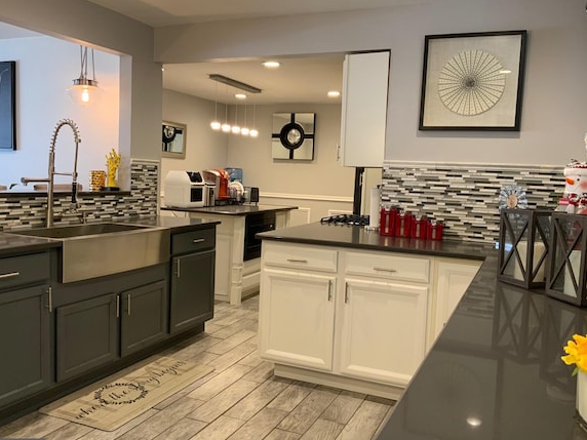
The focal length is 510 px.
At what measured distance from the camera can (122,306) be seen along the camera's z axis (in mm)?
2949

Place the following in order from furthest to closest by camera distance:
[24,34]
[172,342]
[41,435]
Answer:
1. [24,34]
2. [172,342]
3. [41,435]

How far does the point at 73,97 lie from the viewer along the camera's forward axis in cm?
431

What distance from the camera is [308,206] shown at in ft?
24.9

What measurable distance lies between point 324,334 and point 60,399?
1.45 meters

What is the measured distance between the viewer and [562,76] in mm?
2927

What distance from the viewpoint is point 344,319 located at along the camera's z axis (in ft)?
9.47

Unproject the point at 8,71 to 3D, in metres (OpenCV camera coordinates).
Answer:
(-2.53, -1.32, 4.55)

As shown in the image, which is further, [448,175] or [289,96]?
[289,96]

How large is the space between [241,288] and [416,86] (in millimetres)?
2481

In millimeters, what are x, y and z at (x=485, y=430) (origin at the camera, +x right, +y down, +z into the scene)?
(283, 310, 756)

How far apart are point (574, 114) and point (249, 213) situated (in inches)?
109

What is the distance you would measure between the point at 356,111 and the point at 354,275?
1.16 m

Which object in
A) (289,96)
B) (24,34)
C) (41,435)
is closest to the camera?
(41,435)

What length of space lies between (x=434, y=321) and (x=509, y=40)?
1688mm

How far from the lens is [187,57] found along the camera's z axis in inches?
152

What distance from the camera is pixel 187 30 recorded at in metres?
3.86

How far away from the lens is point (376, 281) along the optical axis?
2.80 m

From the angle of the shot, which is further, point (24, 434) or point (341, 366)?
point (341, 366)

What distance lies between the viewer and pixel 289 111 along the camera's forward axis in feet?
24.9

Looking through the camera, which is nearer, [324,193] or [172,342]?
[172,342]

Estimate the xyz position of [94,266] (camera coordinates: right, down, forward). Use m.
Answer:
(-1.05, 0.24, 2.71)

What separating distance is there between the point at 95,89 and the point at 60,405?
8.36 feet
